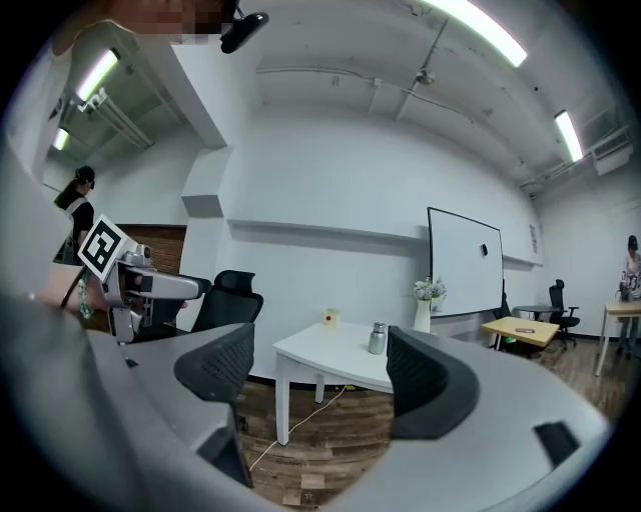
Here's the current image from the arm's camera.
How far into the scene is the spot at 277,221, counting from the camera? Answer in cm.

119 cm.

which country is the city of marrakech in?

marrakech is in morocco.

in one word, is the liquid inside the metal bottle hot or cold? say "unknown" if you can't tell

unknown

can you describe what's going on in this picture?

it's a wide fisheye view of a bright office-like room with white walls, a wood-look floor, and several tables and black chairs. a white table in the middle has a metallic bottle and a vase of flowers by it, and there's a whiteboard against the wall. a person stands on the left and another on the far right, and a gripper device with a black and white square marker is on the left.

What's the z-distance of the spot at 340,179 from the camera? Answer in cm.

129 cm.

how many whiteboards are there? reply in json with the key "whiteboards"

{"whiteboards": 1}

